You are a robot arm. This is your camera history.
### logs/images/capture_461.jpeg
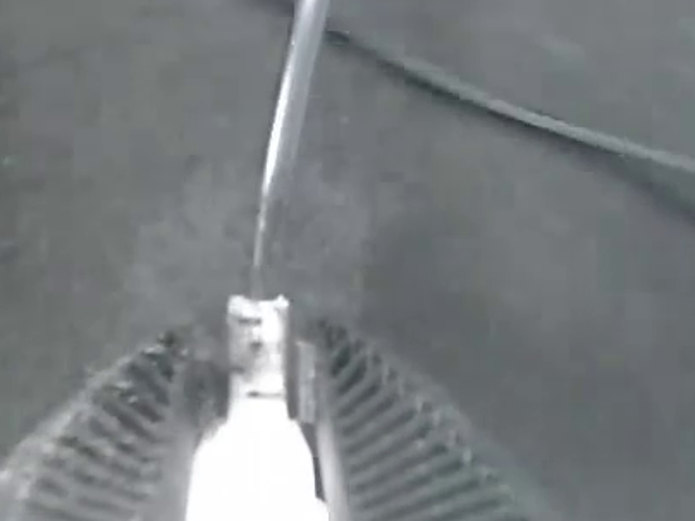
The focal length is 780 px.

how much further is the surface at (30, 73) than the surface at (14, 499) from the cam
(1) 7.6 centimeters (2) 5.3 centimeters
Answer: 1
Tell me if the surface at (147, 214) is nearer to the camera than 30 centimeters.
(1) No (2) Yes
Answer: 2
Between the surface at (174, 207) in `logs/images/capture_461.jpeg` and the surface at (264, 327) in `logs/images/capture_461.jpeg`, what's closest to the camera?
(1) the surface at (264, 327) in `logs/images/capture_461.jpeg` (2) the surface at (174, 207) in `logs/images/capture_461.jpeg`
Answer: 1
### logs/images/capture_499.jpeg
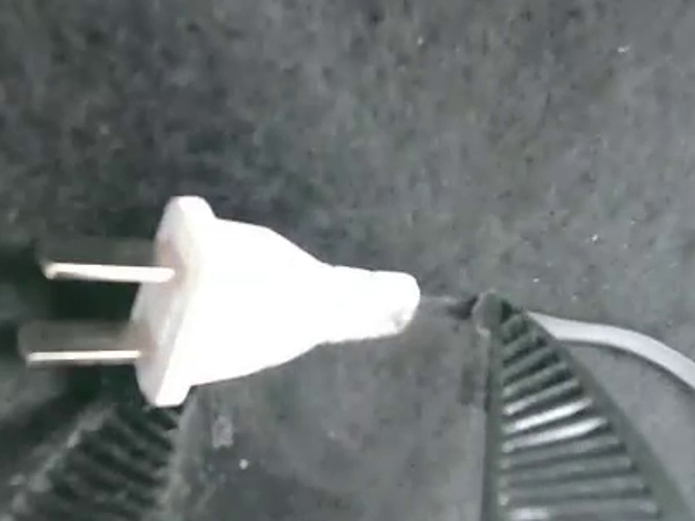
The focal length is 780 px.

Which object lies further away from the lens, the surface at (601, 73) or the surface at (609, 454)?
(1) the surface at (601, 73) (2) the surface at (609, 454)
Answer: 1
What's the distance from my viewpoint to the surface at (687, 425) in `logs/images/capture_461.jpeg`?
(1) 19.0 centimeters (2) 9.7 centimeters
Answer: 1
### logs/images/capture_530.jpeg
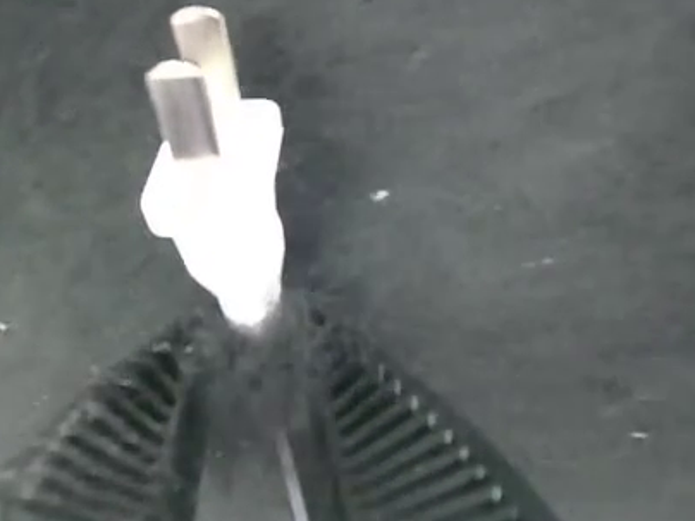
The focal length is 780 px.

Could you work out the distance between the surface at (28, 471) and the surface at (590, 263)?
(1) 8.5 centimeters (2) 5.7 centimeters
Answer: 1
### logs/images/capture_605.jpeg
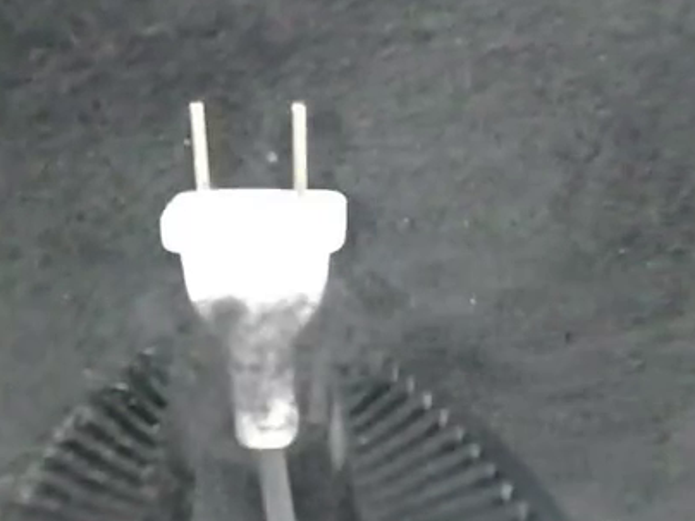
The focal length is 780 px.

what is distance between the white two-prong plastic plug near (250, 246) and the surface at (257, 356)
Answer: 1.8 centimeters
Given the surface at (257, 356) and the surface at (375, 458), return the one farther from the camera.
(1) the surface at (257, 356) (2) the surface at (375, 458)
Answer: 1
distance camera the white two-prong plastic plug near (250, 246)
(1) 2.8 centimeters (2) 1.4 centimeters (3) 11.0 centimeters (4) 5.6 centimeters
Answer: 3
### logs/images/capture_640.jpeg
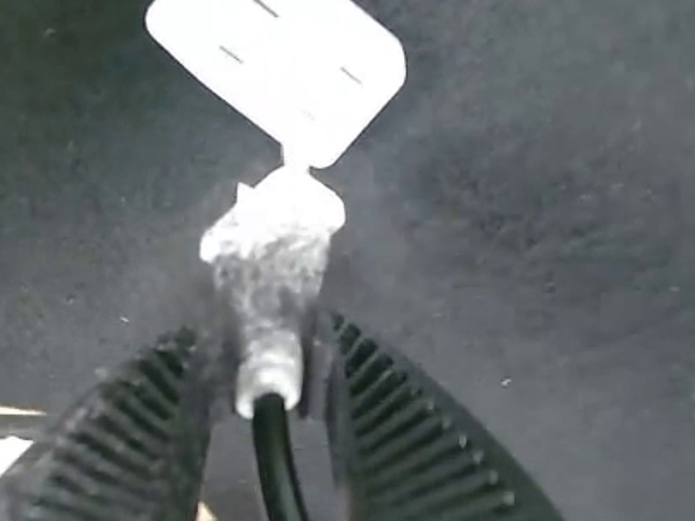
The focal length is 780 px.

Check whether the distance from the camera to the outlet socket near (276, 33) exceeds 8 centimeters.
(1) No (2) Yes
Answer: 2
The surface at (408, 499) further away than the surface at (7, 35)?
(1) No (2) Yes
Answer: 1
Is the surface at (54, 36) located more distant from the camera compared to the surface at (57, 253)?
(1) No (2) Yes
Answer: 1
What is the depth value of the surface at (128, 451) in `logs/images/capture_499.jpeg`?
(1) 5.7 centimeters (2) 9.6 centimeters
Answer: 2
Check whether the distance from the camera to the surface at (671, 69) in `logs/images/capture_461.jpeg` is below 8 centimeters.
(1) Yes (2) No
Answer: 2
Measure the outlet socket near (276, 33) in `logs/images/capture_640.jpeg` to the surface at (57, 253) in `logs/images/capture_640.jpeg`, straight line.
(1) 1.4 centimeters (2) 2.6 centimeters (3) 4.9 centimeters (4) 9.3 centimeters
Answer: 4
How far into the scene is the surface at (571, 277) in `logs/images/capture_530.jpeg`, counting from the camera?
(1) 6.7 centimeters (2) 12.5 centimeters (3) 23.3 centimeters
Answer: 2
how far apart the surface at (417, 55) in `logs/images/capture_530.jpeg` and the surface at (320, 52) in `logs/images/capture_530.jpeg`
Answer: 1.3 centimeters
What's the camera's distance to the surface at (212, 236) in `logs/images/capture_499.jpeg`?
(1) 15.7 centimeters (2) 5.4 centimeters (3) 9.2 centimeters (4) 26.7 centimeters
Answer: 3
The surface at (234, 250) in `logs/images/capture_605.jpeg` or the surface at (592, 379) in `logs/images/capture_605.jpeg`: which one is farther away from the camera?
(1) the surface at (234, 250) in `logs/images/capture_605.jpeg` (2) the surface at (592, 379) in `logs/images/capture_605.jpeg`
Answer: 2
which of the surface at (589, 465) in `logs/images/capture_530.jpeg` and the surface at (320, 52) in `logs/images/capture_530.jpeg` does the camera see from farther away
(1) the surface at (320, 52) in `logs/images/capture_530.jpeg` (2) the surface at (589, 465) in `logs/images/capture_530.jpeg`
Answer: 2
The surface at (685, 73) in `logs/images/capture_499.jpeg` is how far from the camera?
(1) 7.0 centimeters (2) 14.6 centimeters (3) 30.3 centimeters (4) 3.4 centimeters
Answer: 2
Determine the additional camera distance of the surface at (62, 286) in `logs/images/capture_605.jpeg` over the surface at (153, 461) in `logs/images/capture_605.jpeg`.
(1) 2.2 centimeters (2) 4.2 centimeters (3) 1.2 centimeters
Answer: 1
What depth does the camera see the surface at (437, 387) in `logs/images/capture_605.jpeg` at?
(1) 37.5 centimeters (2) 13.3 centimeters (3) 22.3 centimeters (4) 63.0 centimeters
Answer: 2
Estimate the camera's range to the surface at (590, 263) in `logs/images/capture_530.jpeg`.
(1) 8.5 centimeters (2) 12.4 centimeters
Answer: 2
